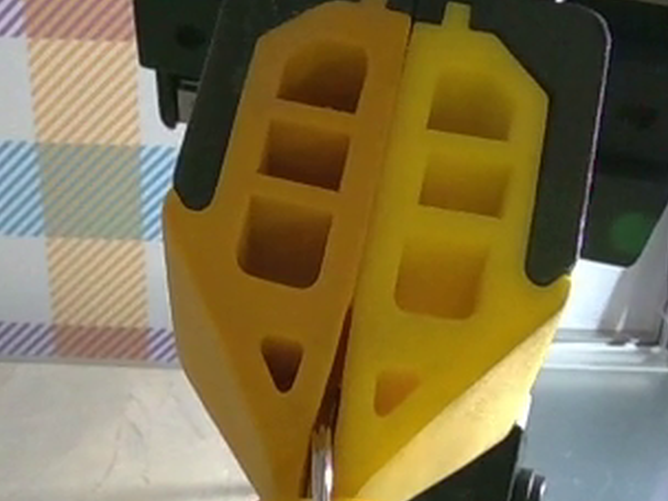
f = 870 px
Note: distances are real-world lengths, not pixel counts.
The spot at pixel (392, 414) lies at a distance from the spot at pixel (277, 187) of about 30 millimetres.
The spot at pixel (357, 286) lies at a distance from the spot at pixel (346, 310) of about 4 millimetres.
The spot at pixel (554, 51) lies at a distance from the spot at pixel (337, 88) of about 29 millimetres.
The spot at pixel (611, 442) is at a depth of 660 millimetres.
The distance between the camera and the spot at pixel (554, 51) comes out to 114 millimetres.
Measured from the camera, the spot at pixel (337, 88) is 117 millimetres away.
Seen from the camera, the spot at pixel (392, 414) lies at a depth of 97 millimetres.
